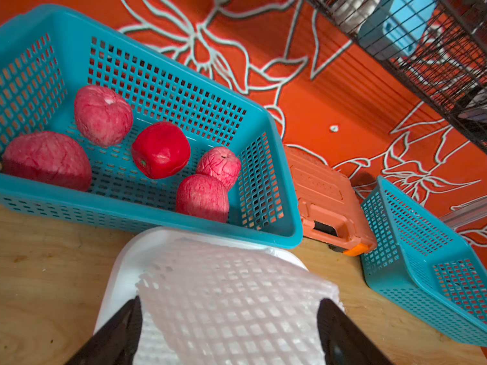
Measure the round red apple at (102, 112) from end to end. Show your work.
Actual size ≈ 6.8 cm
Opposite edges: (85, 137), (116, 93)
Size in the image = sqrt((116 - 85)^2 + (137 - 93)^2) = 54 px
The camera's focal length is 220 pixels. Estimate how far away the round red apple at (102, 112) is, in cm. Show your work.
Depth = focal length * actual size / size in the image = 220 * 6.8 / 54 = 27.7 cm
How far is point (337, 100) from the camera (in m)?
0.42
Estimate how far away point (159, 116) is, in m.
0.38
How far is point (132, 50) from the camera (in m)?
0.31
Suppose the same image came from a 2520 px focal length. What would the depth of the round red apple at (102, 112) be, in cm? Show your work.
Depth = focal length * actual size / size in the image = 2520 * 6.8 / 54 = 317.3 cm
